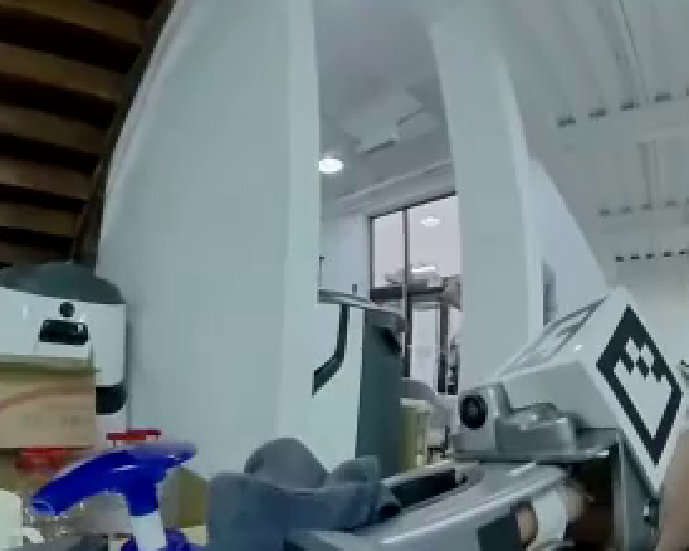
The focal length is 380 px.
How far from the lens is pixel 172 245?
4.080 ft

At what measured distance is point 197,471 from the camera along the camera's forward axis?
2.872 ft

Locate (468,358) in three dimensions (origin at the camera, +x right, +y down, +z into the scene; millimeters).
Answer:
(448, 278, 1389)

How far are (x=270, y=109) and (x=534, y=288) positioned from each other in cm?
99.7

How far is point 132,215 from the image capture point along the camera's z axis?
1.664 metres

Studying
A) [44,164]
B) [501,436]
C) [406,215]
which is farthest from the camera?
[406,215]

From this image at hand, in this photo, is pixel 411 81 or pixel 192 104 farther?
pixel 411 81

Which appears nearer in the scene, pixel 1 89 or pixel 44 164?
pixel 1 89

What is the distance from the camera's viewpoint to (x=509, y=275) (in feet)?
4.485

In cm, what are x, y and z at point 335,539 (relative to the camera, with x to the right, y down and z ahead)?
(0.2, 6.3, 8.1)

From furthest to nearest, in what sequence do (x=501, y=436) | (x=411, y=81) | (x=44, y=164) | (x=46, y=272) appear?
(x=411, y=81)
(x=44, y=164)
(x=46, y=272)
(x=501, y=436)

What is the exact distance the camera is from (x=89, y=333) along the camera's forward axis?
100.9 cm

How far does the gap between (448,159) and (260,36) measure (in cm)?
571.6

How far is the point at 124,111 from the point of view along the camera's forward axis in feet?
4.937

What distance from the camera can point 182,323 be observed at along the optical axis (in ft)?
3.545

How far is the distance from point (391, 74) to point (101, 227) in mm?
4278

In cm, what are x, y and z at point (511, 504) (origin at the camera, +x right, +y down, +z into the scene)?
(6.3, 7.4, 12.2)

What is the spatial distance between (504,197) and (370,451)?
100.1cm

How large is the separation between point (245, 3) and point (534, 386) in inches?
56.82

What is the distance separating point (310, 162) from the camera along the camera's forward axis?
91.7cm

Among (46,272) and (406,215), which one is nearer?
(46,272)

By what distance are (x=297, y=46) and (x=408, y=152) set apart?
19.314 ft

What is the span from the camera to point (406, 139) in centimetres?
634.4
